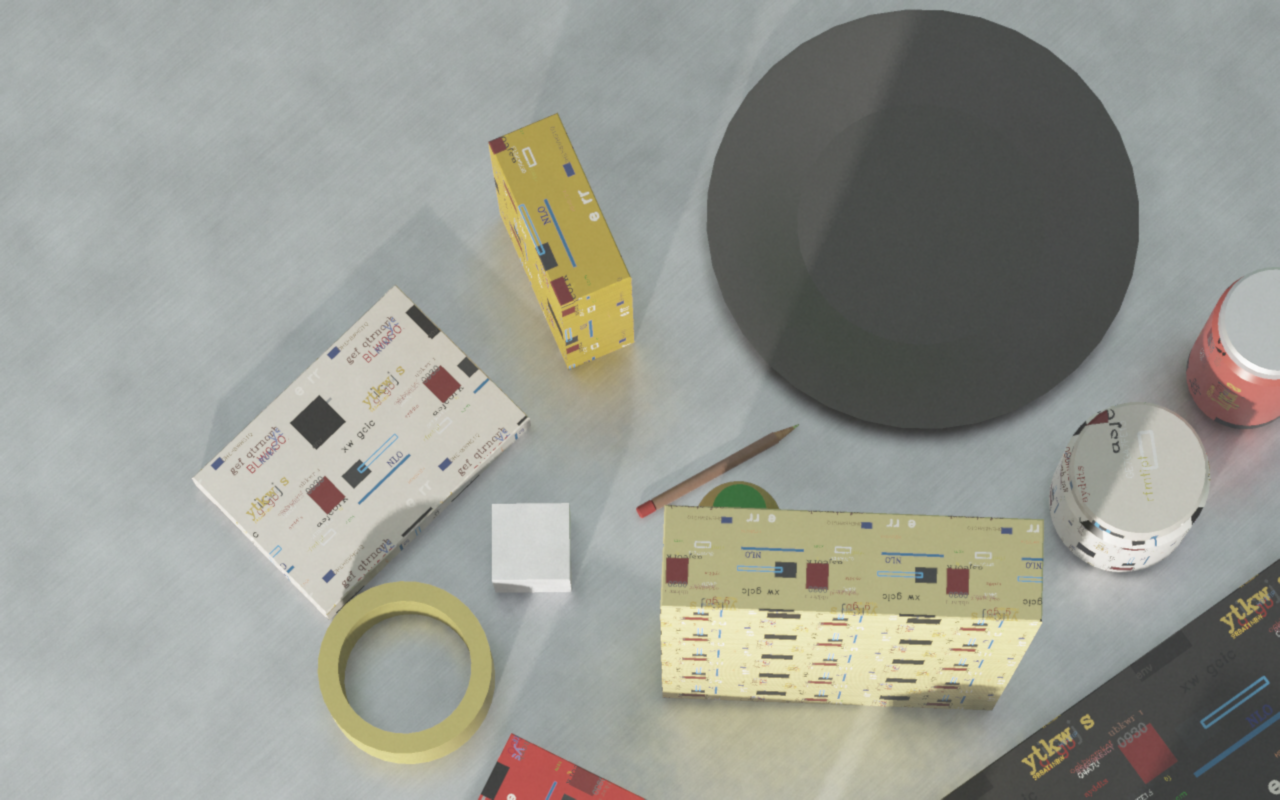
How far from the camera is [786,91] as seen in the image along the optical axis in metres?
2.428

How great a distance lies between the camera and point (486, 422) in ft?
7.807

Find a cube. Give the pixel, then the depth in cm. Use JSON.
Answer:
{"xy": [531, 547], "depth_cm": 234.4}

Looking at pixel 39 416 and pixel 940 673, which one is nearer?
pixel 940 673

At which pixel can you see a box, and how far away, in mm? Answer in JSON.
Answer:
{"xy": [563, 241], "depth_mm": 2259}

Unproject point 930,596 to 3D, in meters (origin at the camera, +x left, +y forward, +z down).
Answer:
(-0.145, 2.046, 0.098)

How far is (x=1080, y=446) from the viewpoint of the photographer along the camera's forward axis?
2292mm

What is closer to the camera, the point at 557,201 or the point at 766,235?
the point at 557,201

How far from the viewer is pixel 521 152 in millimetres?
2270

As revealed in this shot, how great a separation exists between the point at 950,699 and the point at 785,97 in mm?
375

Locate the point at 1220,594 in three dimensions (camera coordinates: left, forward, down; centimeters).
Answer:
(-33.8, 237.9, 11.3)

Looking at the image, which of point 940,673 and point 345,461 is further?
point 345,461

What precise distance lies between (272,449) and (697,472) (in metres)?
0.248

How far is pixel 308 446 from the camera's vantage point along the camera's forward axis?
93.61 inches

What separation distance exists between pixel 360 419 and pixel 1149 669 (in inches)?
18.79

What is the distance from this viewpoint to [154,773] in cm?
236.3

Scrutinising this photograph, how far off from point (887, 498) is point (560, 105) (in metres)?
0.307

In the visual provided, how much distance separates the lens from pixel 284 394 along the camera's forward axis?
7.822 feet

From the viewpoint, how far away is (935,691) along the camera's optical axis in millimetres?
2298
